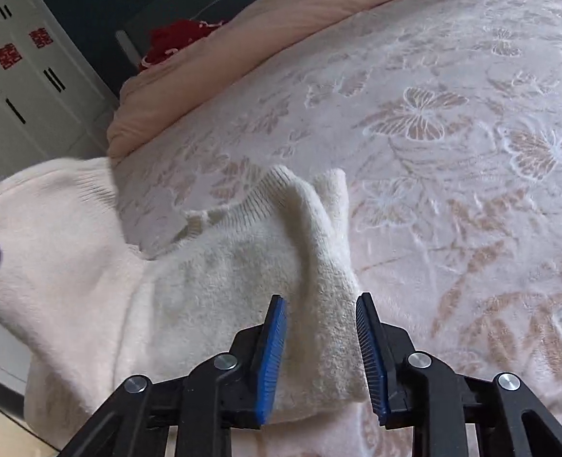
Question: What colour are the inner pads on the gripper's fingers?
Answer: The inner pads on the gripper's fingers are blue.

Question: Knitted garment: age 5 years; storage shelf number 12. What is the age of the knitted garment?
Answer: 5 years.

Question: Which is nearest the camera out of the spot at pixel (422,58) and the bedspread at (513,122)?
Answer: The bedspread at (513,122).

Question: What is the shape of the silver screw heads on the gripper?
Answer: The silver screw heads are round.

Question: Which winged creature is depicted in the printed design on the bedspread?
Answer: A butterfly.

